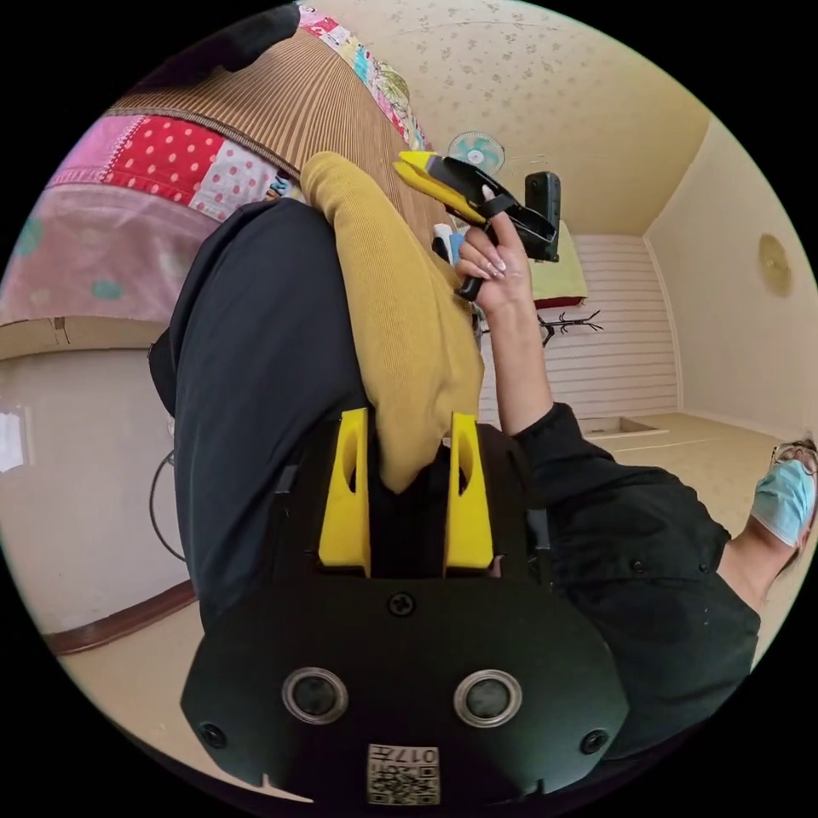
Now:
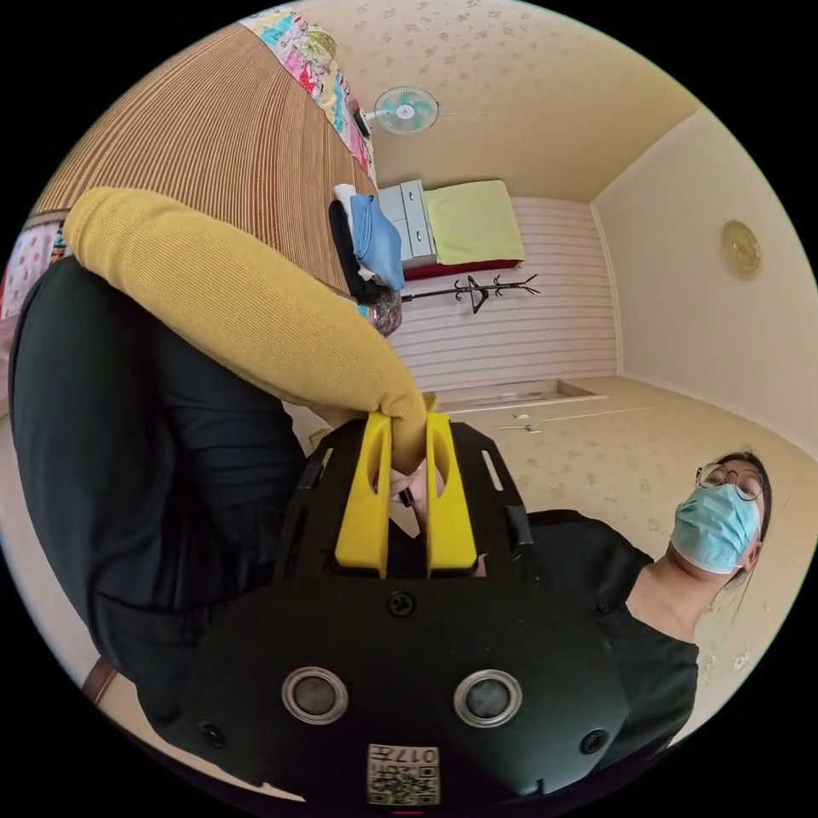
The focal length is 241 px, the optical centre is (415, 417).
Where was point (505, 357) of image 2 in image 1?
[570, 393]
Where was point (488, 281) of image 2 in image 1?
[554, 318]
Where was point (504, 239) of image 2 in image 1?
[568, 276]
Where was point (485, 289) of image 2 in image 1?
[551, 325]
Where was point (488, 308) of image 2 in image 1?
[554, 345]
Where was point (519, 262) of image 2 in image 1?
[582, 299]
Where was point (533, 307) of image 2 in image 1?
[597, 343]
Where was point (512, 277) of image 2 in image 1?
[576, 314]
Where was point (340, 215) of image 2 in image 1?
[441, 251]
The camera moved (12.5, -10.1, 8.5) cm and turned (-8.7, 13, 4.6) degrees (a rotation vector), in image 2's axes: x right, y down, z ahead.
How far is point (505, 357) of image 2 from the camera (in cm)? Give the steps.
Match in image 1: (570, 393)
Lens distortion: too large to triangulate
Estimated depth ≈ 275.9 cm
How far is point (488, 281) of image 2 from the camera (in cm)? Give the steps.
Match in image 1: (554, 318)
Lens distortion: too large to triangulate
Estimated depth ≈ 246.9 cm
